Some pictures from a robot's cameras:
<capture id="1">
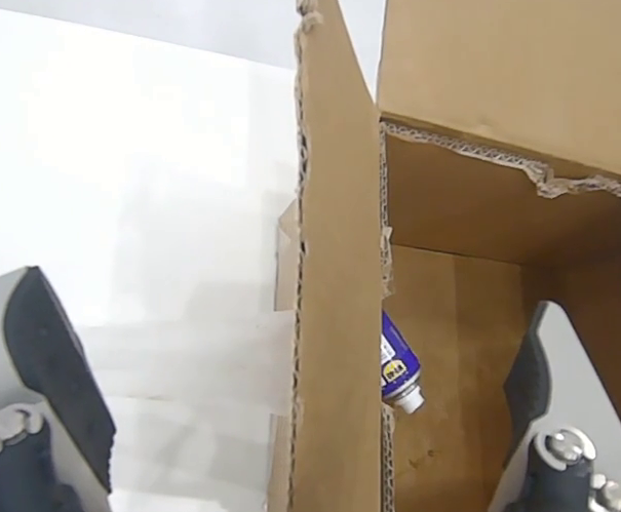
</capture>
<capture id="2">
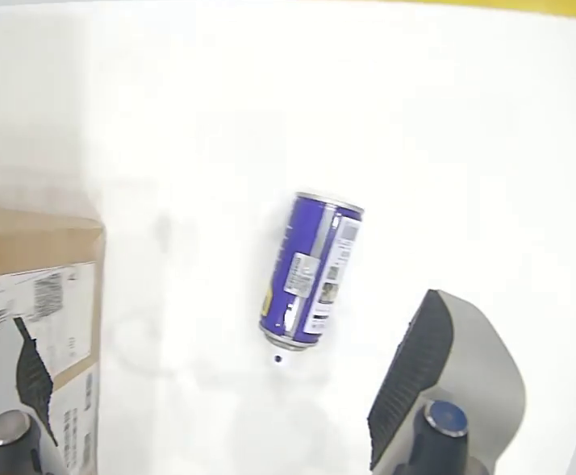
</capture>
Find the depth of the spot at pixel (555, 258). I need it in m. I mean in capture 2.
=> It's 0.285 m away.
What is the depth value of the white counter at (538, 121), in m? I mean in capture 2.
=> It's roughly 0.277 m from the lens.
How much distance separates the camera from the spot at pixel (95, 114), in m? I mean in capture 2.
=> Estimated at 0.280 m.
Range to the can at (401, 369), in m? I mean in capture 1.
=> 0.341 m or so.
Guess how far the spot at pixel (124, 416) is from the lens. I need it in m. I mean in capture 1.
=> 0.315 m from the camera.
